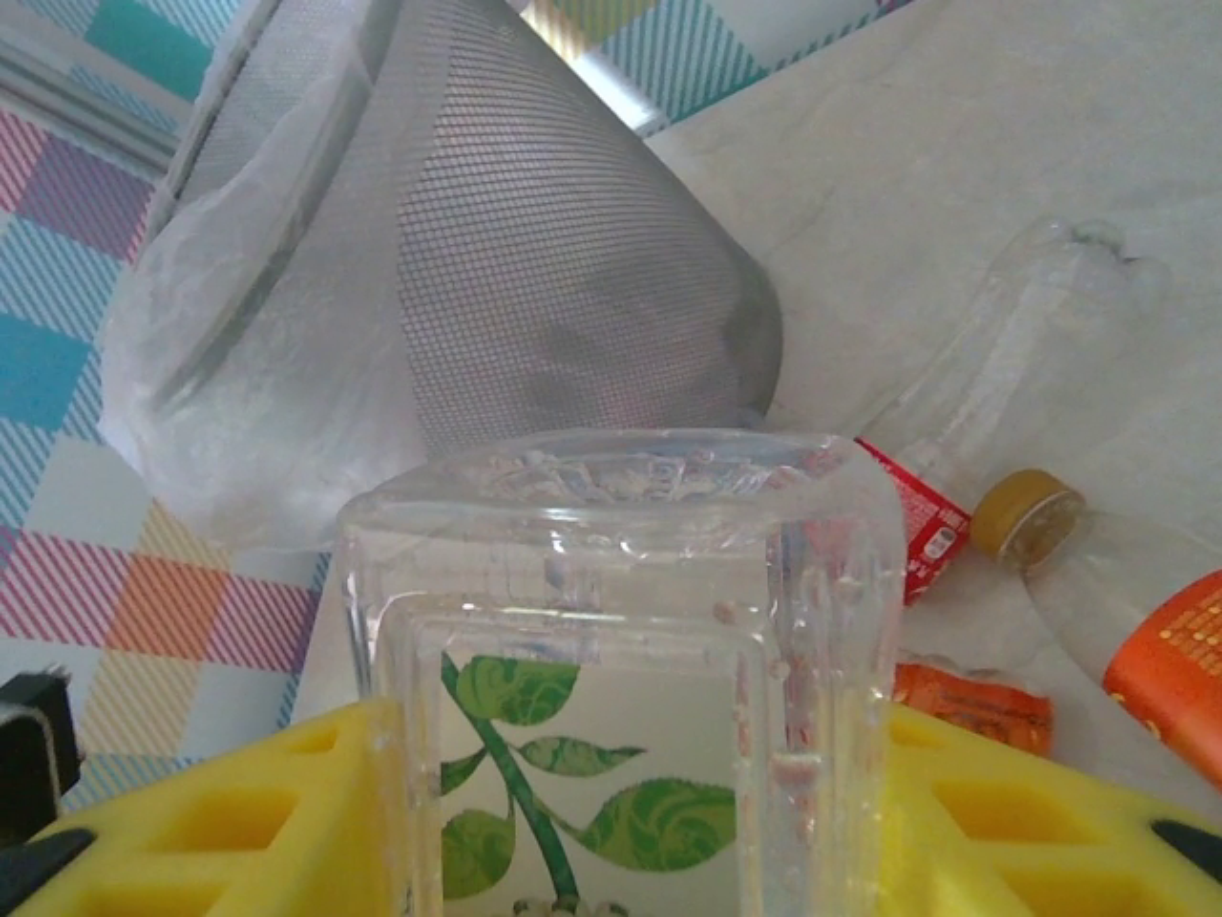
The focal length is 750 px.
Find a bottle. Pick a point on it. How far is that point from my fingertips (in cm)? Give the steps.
Where the fingertips would meet: pixel (614, 744), depth ~ 9.3 cm
Bottle: pixel (1127, 591), depth ~ 28.3 cm
Ahead = object depth - fingertip depth = 28.3 - 9.3 = 19.0 cm
Right of the fingertips ~ 19.9 cm
Down from the fingertips ~ 1.4 cm
Distance = sqrt(ahead**2 + right**2 + down**2) = sqrt(19.0**2 + 19.9**2 + 1.4**2) = 27.5 cm
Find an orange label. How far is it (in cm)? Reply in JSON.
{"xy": [1007, 715], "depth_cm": 25.4}
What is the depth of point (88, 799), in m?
0.64
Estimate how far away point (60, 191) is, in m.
0.68
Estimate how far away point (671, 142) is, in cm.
57.7
